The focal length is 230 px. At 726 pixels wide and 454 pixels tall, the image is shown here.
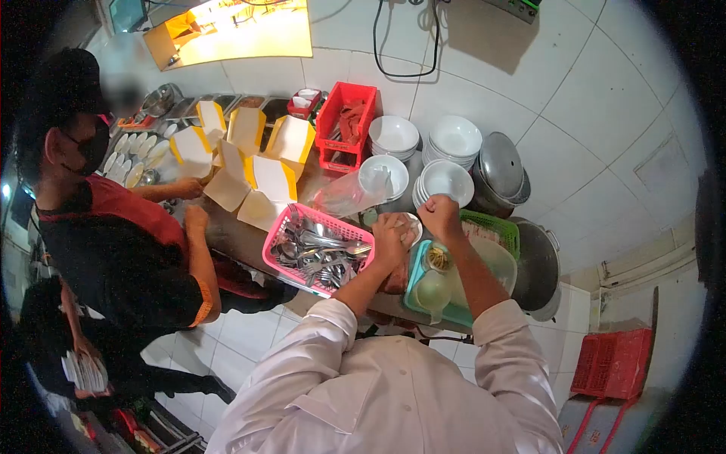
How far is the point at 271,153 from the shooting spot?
771mm

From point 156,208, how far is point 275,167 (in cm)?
36.5

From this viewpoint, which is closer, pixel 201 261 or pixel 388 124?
pixel 201 261

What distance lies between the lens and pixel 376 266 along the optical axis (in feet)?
1.697

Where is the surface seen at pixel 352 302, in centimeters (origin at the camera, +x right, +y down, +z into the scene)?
(-1.2, 14.9, 45.0)

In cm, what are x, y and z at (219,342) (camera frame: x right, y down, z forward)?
(-95.6, 78.8, 126.3)

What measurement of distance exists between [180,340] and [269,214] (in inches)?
54.84

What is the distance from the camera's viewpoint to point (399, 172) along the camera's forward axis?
72.5 cm

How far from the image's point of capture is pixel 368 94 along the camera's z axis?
0.657 metres

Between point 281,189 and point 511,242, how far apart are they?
2.545 feet

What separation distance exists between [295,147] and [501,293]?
726 mm

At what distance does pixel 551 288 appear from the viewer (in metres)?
0.727

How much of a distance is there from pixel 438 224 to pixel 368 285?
19.2cm

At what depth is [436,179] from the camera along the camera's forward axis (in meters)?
0.667

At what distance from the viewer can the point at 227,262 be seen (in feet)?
2.588

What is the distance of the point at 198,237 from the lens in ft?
1.753

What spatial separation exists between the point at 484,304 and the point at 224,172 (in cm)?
87.1

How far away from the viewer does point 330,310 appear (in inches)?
15.58

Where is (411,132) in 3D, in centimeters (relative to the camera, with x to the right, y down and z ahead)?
(18.4, -33.4, 75.1)
